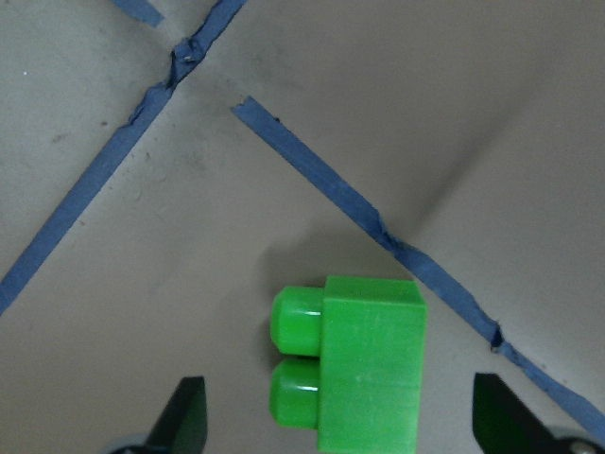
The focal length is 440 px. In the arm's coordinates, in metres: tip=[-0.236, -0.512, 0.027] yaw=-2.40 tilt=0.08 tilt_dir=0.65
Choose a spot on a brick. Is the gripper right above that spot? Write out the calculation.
Brick: at (359, 375)
Spot straight below the gripper: (336, 381)
Gap right in the image ~ 0.008 m
Gap up in the image ~ 0.003 m
Image right, in the arm's axes = (cos(yaw), sin(yaw)) = (cos(-2.40), sin(-2.40)) = (-0.737, -0.675)
Image up, in the arm's axes = (-sin(yaw), cos(yaw)) = (0.675, -0.737)
Move = gap right * image right + gap up * image up = 0.008 * (-0.737, -0.675) + 0.003 * (0.675, -0.737) = (-0.004, -0.008) m
Goal = tip + move = (-0.236, -0.512) + (-0.004, -0.008) = (-0.240, -0.520) m
Distance to move = sqrt((-0.004)**2 + (-0.008)**2) = 0.009 m
Lined up (within 0.02 m)? 0.009 < 0.02, so yes
